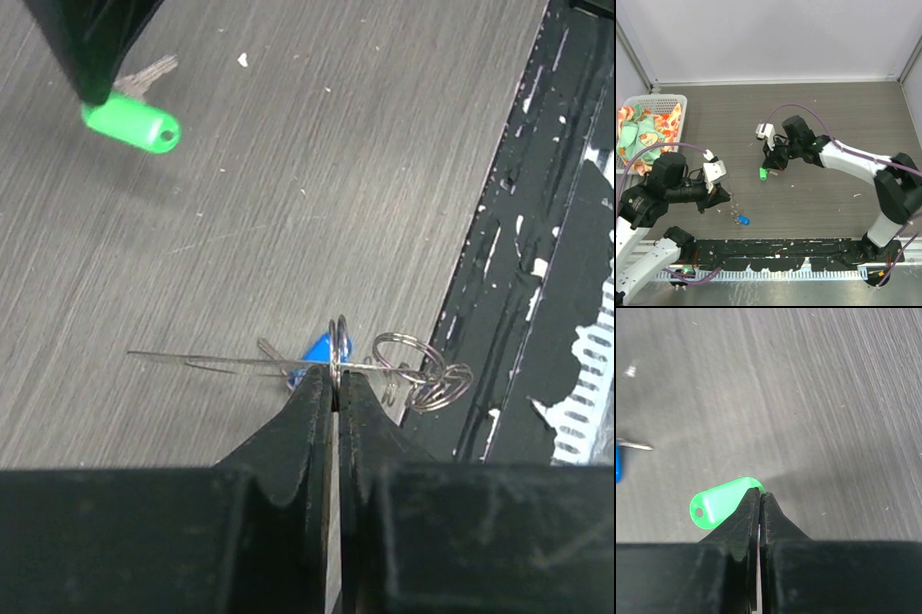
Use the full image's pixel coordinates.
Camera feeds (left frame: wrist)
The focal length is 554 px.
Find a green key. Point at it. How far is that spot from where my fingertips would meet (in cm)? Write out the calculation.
Where the fingertips would meet: at (332, 377), depth ≈ 14.9 cm
Green key: at (132, 126), depth ≈ 27.3 cm
Forward = object depth - fingertip depth = 27.3 - 14.9 = 12.4 cm
Right of the fingertips ≈ -10.1 cm
Down from the fingertips ≈ -10.9 cm
Straight-line distance = √(forward² + right² + down²) = √(12.4² + (-10.1)² + (-10.9)²) = 19.4 cm
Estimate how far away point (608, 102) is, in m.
0.407
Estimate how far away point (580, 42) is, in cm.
41.4
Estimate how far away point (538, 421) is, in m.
0.368
